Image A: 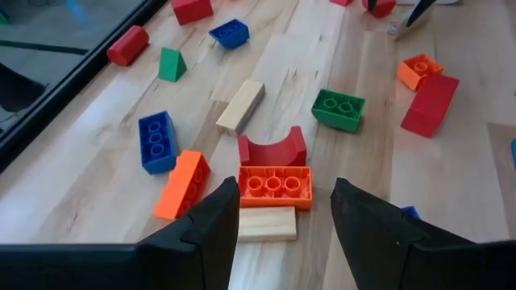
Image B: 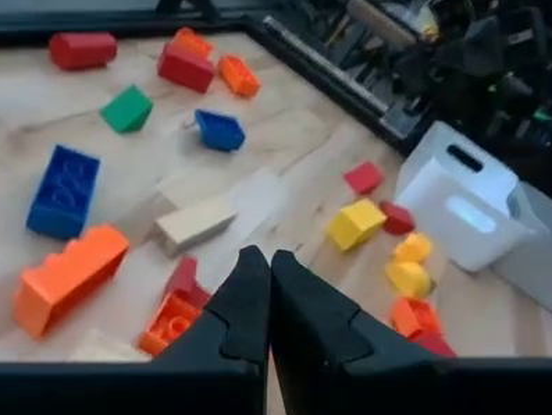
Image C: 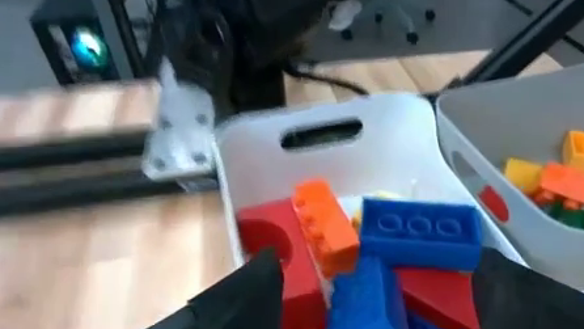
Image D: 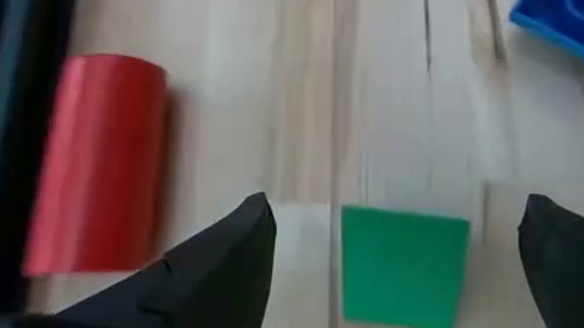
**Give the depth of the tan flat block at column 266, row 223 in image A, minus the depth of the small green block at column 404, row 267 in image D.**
0.093 m

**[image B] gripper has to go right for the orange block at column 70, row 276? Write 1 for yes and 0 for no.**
0

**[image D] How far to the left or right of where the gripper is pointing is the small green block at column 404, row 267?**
0.003 m to the right

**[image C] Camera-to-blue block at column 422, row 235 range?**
0.225 m

